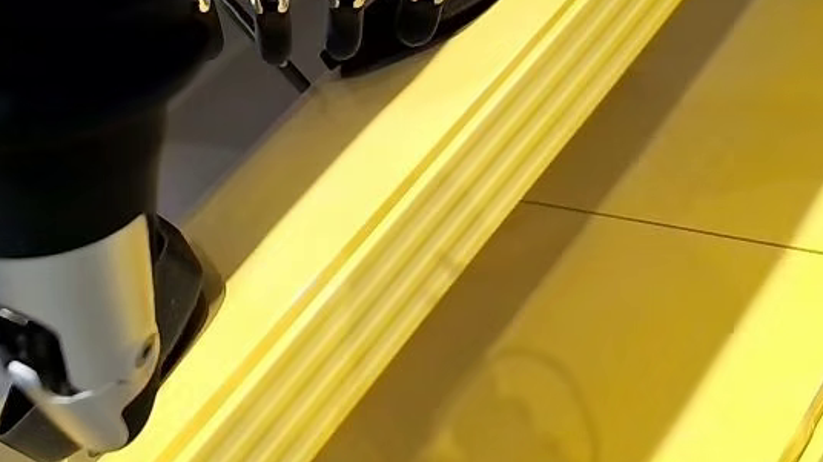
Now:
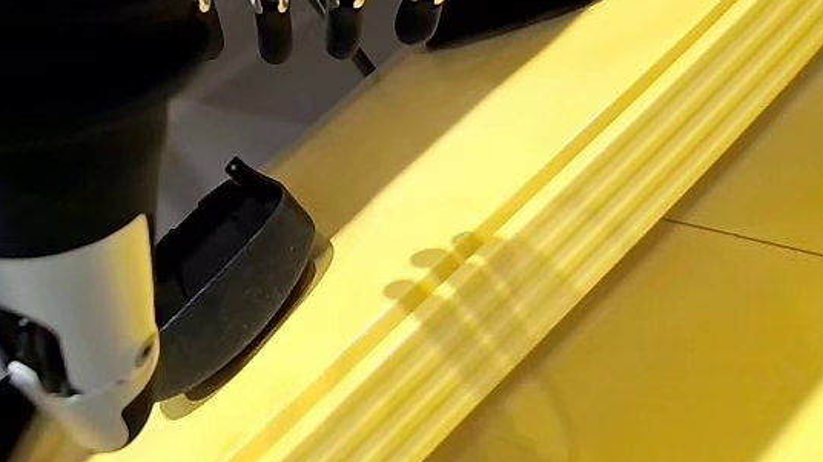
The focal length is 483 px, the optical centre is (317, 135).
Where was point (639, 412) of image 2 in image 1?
[564, 398]
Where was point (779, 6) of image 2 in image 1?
[580, 41]
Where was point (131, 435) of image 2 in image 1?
on the gripper
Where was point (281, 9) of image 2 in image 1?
on the gripper
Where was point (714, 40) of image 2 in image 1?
[520, 79]
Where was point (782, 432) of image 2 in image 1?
[685, 407]
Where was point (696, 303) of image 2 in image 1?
[612, 288]
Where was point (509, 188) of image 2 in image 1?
[354, 227]
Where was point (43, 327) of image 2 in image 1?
on the gripper
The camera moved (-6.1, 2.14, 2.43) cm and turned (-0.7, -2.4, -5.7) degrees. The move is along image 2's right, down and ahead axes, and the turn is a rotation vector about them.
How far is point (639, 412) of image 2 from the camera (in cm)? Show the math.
Match in image 1: (564, 398)
Lens distortion: small
Corrected for the turn = (564, 398) rotated by (0.7, 2.4, 5.7) degrees = (560, 420)
Parallax in x = 560 - 639 = -79 px
Pixels from centre = 560 - 317 = 243 px
Depth = (focal length · move right - pixels from centre · move ahead) / parallax = (483 · (-6.1) - 243 · 2.43) / (-79) = (-2946.3 - 590.49) / (-79) = -3536.79 / (-79) = 44.8 cm
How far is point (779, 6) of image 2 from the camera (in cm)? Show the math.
Match in image 1: (580, 41)
Lens distortion: small
Corrected for the turn = (580, 41) rotated by (0.7, 2.4, 5.7) degrees = (616, 61)
Parallax in x = 616 - 779 = -163 px
Pixels from centre = 616 - 317 = 299 px
Depth = (focal length · move right - pixels from centre · move ahead) / parallax = (483 · (-6.1) - 299 · 2.43) / (-163) = (-2946.3 - 726.57) / (-163) = -3672.87 / (-163) = 22.5 cm
